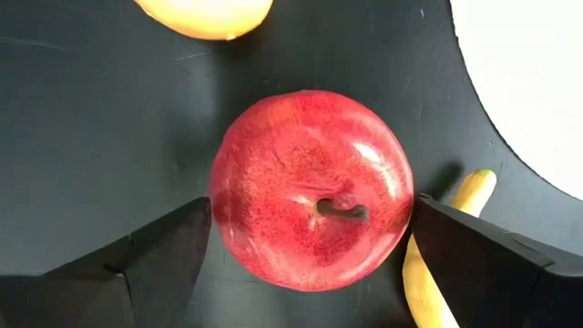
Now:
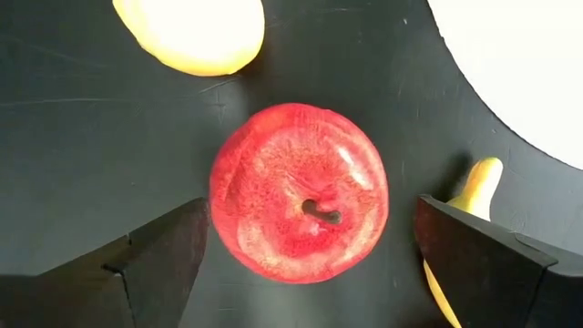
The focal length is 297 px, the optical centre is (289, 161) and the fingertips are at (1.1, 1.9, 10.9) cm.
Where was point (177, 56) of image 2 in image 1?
[166, 5]
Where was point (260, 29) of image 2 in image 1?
out of view
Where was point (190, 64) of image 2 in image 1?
[183, 18]
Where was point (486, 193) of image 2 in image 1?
[477, 205]
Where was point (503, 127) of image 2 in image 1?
[500, 140]
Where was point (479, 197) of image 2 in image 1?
[470, 208]
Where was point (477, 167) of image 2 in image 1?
[471, 178]
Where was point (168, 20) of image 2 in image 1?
out of view
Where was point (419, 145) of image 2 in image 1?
[415, 148]
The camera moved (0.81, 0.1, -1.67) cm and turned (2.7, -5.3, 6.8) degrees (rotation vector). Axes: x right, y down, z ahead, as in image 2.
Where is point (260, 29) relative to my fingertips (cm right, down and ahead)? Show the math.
In image 1: out of view, so can't triangulate
Estimated depth ≈ 13.7 cm
Right of the camera = (x − centre x) × depth / focal length = (260 − 289) × 13.7 / 297 = -1.3 cm
Down from the camera = (y − centre y) × depth / focal length = (29 − 161) × 13.7 / 297 = -6.1 cm
Offset = (right, down, depth) − fingertips = (-1.3, -6.1, 13.7) − (1.1, 1.9, 10.9) = (-2.4, -8.0, 2.8) cm
Between the fingers? no
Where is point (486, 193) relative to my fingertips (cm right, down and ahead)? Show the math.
In image 1: (477, 205)
Lens distortion: small
Corrected for the turn = (477, 205) rotated by (-2.7, 5.3, -6.8) degrees = (525, 197)
Parallax in x = 525 − 486 = 39 px
Pixels from centre = 525 − 289 = 236 px
Depth = (focal length × move right − pixels from centre × move ahead) / parallax = (297 × 0.81 − 236 × (-1.67)) / 39 = (240.57 − (-394.12)) / 39 = 634.69 / 39 = 16.3 cm
Right of the camera ≈ 11.0 cm
Down from the camera ≈ 1.8 cm
Offset = (right, down, depth) − fingertips = (11.0, 1.8, 16.3) − (1.1, 1.9, 10.9) = (9.9, -0.1, 5.4) cm
Between the fingers? no
